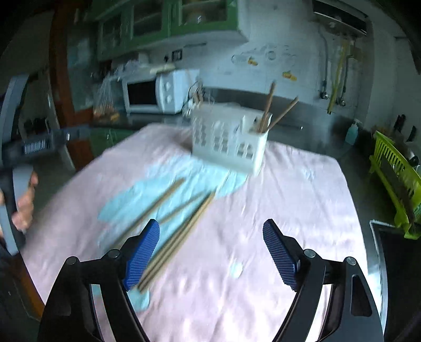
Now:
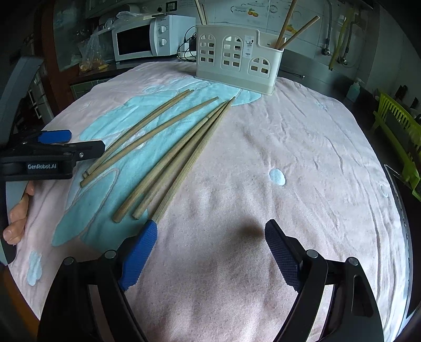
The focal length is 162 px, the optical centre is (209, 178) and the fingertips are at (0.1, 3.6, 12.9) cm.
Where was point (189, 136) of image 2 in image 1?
[176, 236]
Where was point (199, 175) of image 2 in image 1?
[181, 266]
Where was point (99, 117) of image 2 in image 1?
[112, 198]
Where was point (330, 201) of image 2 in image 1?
[276, 286]
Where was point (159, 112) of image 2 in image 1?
[158, 205]
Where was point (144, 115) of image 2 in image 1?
[146, 206]
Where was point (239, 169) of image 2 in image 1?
[207, 263]
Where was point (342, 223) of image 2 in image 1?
[283, 301]
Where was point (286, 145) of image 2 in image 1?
[251, 240]
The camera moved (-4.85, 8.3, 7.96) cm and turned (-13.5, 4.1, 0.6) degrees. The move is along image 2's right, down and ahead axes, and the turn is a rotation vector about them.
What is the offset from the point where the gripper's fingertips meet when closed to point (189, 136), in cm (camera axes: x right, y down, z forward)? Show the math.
Match in image 1: (176, 236)
Lens distortion: small
Corrected for the turn = (176, 236) rotated by (13.5, -4.1, -0.6) degrees = (166, 197)
Disparity in y = 197 - 136 = 61 px
Pixels from centre = 197 - 178 = 19 px
Depth = (focal length * move down - pixels from centre * move ahead) / disparity = (162 * 8.3 - 19 * 7.96) / 61 = (1344.6 - 151.24) / 61 = 1193.36 / 61 = 19.6 cm
Right of the camera ~ -2.5 cm
Down from the camera ~ -5.2 cm
Offset = (right, down, depth) - fingertips = (-2.5, -5.2, 19.6) - (0.1, 3.6, 12.9) = (-2.6, -8.8, 6.7) cm
Would closing now pinch that exact spot? no
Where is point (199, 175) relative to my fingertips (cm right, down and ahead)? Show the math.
Match in image 1: (181, 266)
Lens distortion: too large to triangulate
Depth by eye ~ 15.6 cm
Right of the camera = (x - centre x) * depth / focal length = (199 - 209) * 15.6 / 162 = -1.0 cm
Down from the camera = (y - centre y) * depth / focal length = (175 - 178) * 15.6 / 162 = -0.3 cm
Offset = (right, down, depth) - fingertips = (-1.0, -0.3, 15.6) - (0.1, 3.6, 12.9) = (-1.1, -3.9, 2.7) cm
Would closing now pinch that exact spot? no
